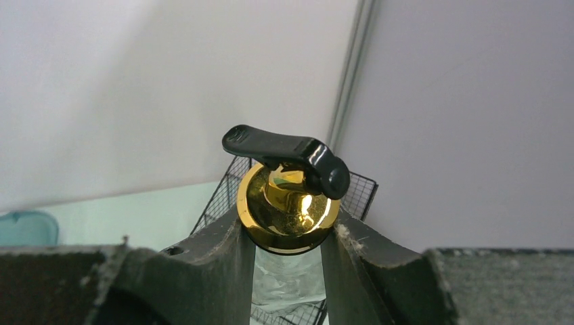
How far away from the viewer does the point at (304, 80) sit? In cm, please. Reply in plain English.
About 68 cm.
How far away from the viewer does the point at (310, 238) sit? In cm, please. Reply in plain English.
About 10 cm.
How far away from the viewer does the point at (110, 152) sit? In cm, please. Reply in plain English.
About 64 cm.
